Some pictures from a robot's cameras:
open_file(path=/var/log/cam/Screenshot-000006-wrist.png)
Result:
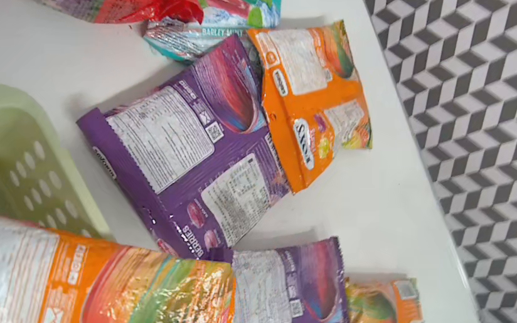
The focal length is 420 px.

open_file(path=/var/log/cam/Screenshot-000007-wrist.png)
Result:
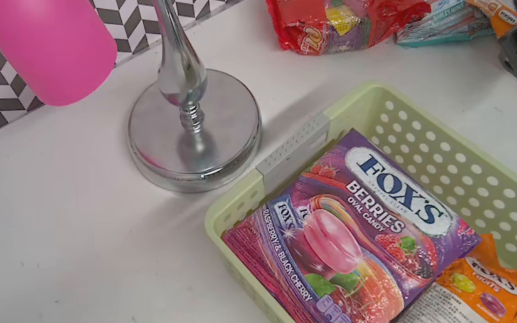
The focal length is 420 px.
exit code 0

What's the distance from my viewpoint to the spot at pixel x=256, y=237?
Approximately 32.8 centimetres.

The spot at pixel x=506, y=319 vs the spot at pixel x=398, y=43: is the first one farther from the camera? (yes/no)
No.

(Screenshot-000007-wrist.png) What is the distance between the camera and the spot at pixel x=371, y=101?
Approximately 40.9 centimetres.

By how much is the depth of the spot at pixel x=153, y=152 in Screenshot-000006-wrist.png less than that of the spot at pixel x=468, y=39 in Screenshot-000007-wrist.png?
23.5 centimetres.

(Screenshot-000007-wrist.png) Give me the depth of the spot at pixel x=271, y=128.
Approximately 47.8 centimetres.

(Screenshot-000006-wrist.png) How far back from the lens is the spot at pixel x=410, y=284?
Approximately 48.2 centimetres.

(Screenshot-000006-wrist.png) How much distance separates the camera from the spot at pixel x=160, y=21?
Approximately 34.7 centimetres.

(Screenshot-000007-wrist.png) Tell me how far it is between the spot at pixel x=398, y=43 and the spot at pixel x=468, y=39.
Approximately 8.1 centimetres.

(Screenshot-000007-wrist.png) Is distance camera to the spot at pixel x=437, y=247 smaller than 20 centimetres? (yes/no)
No.

